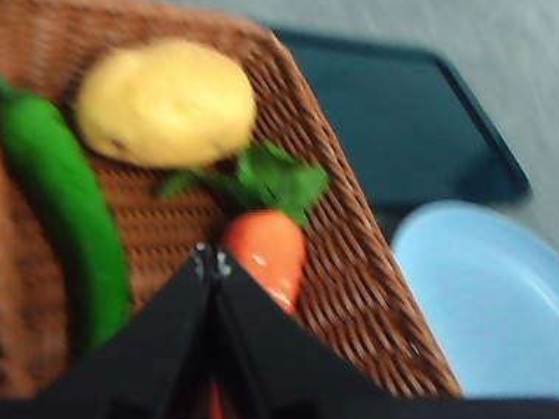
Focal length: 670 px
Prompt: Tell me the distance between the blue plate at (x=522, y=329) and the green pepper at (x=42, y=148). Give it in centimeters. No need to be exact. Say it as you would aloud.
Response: thirty-three centimetres

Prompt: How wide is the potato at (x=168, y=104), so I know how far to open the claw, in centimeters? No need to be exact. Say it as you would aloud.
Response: six centimetres

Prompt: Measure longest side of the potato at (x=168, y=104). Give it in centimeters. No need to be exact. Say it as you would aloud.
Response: nine centimetres

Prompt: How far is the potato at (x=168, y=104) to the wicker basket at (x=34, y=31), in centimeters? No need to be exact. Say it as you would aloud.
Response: eight centimetres

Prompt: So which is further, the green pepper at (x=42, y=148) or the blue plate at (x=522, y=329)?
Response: the blue plate

